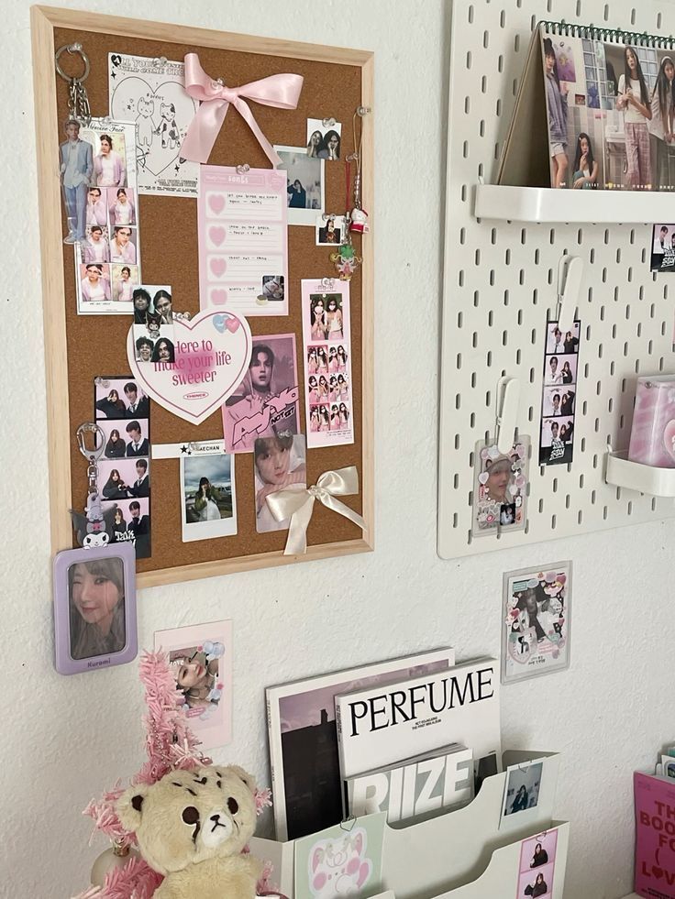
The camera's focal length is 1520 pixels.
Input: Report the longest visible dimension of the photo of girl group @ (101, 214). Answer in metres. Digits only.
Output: 0.16
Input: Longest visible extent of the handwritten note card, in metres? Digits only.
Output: 0.13
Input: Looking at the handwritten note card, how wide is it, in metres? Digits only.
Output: 0.07
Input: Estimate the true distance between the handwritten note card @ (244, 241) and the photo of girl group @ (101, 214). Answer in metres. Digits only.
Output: 0.13
